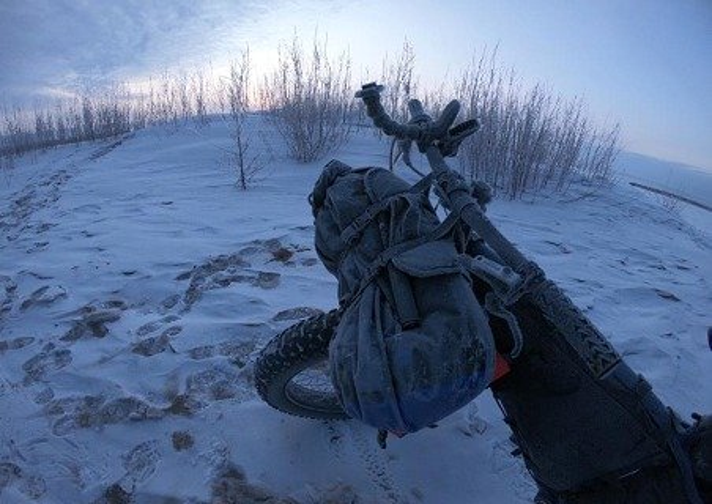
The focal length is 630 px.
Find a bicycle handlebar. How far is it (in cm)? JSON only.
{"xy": [416, 123], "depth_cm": 173.8}
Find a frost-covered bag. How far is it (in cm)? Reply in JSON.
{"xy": [399, 303], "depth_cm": 140.6}
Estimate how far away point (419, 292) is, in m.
1.443
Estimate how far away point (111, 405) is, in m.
2.258
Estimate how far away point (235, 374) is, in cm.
244.2
